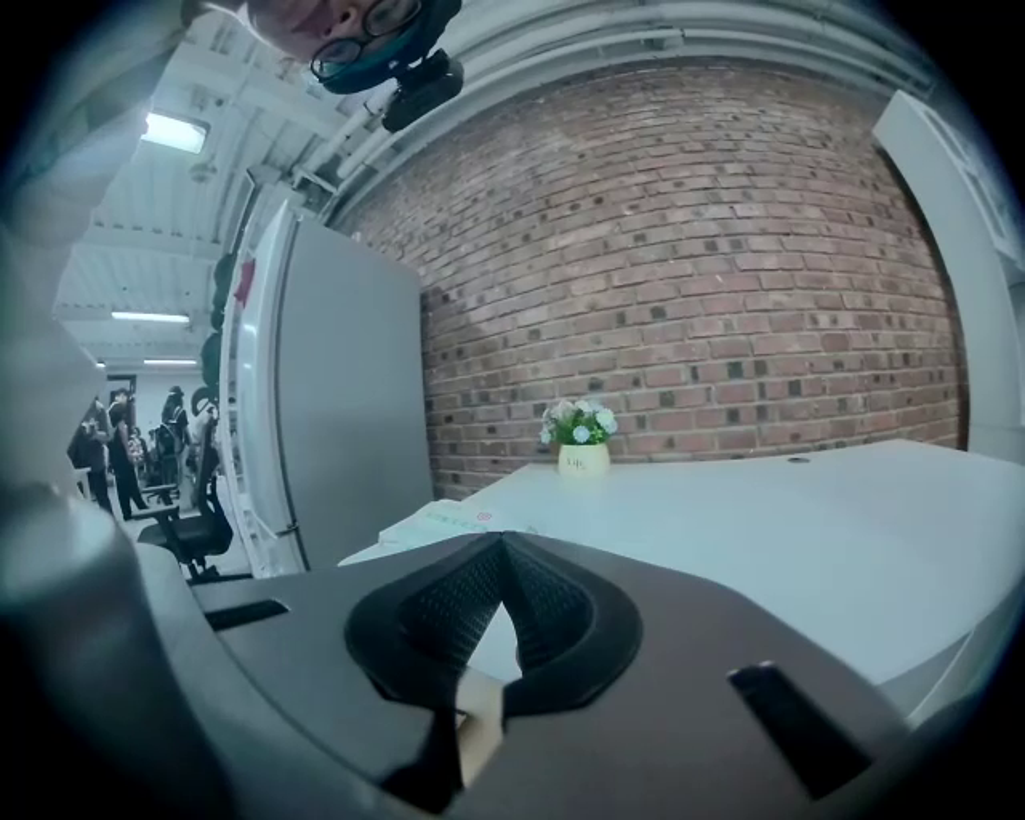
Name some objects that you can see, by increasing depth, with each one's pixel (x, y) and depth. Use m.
- white paper: [442, 519]; 0.259 m
- white flower pot: [588, 460]; 0.523 m

